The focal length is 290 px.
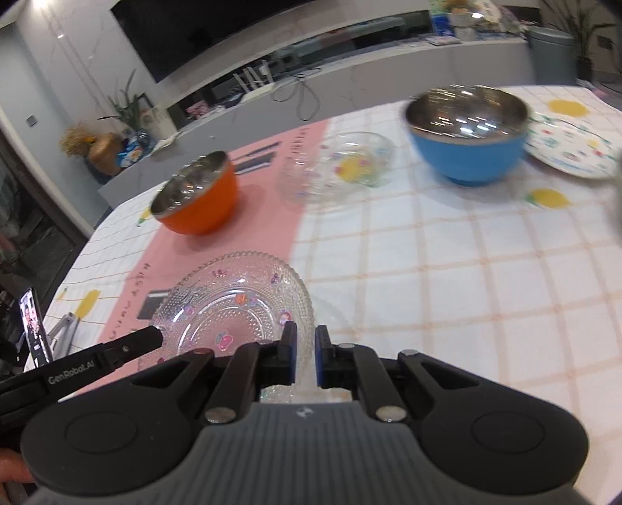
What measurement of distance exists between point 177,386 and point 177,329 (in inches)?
5.67

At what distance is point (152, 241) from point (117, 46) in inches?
74.23

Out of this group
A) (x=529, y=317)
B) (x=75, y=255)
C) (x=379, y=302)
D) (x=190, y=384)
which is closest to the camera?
(x=190, y=384)

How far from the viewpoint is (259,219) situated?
341mm

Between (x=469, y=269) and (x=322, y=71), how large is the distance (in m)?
1.423

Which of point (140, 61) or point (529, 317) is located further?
point (140, 61)

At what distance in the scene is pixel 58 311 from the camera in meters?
0.477

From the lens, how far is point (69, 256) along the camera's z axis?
2.007 metres

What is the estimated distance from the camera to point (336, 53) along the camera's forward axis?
1325 mm

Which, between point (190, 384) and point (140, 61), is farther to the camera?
point (140, 61)

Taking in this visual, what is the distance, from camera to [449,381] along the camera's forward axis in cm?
7.0

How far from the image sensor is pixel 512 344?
0.471 feet

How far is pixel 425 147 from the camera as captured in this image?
224mm

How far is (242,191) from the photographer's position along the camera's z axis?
40.8cm

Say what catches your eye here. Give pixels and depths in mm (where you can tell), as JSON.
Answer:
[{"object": "stand", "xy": [62, 333], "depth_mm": 373}, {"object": "white patterned plate", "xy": [572, 146]}]

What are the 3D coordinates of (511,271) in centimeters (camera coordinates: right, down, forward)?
(14.9, 0.7, 17.3)

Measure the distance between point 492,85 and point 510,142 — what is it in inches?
55.20

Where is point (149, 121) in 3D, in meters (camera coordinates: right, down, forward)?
(-1.116, -1.008, 1.694)
